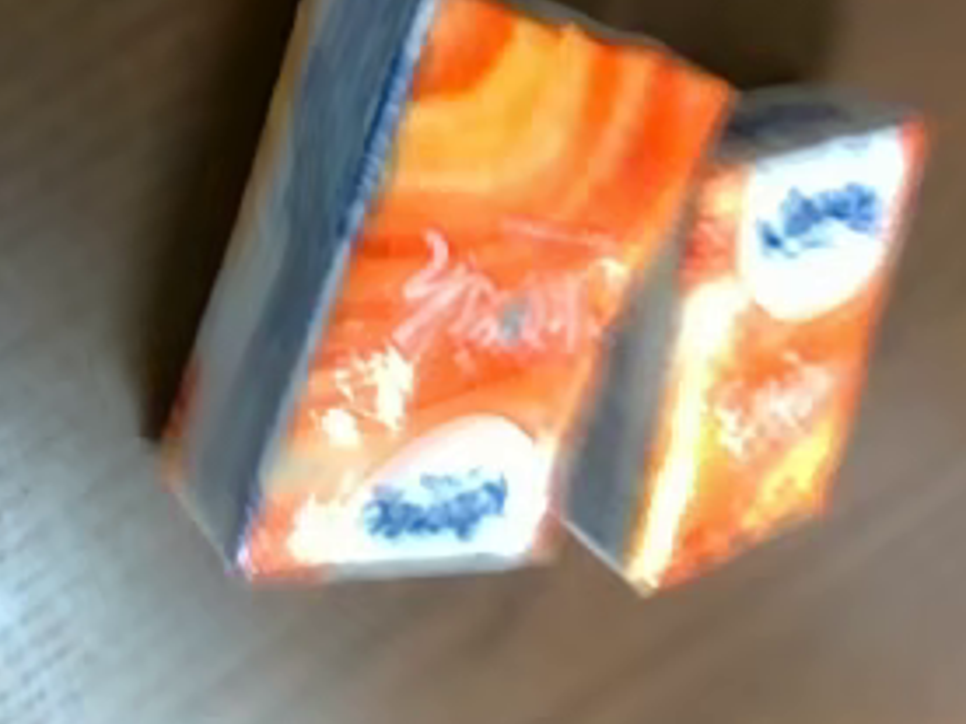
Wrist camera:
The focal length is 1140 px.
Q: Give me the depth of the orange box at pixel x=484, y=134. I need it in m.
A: 0.127 m
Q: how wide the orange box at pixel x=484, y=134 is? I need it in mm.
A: 50 mm
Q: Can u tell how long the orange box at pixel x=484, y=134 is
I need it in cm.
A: 7.3 cm
